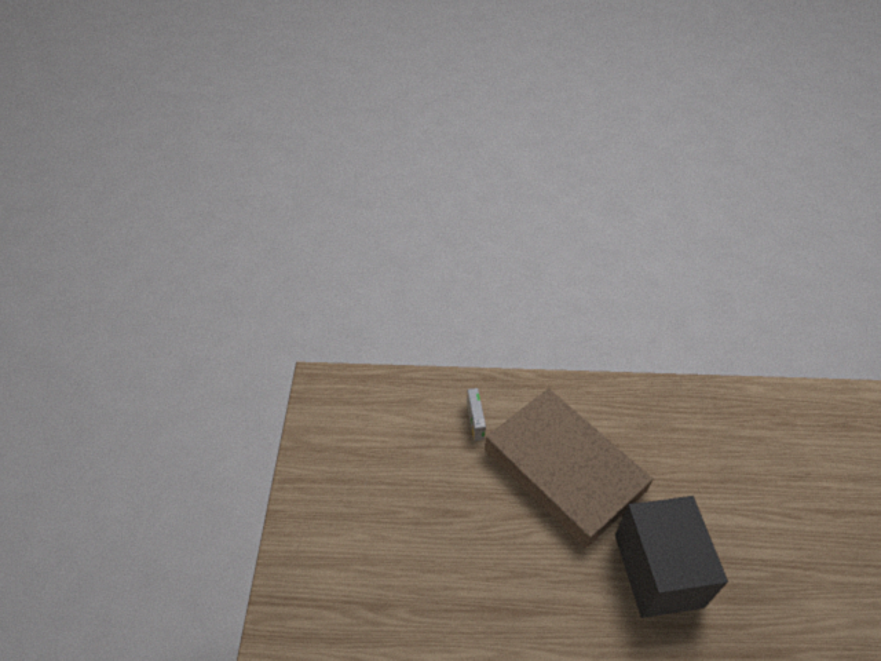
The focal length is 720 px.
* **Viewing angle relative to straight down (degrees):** 39
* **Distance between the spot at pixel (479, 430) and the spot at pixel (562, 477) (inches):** 4.0
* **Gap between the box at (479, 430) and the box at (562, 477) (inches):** 0.4
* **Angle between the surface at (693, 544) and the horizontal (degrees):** 0
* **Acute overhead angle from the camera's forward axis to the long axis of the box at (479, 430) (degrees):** 9
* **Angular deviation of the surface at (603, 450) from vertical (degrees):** 90
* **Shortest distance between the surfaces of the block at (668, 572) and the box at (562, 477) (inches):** 0.3
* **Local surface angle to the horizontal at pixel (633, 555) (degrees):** 90
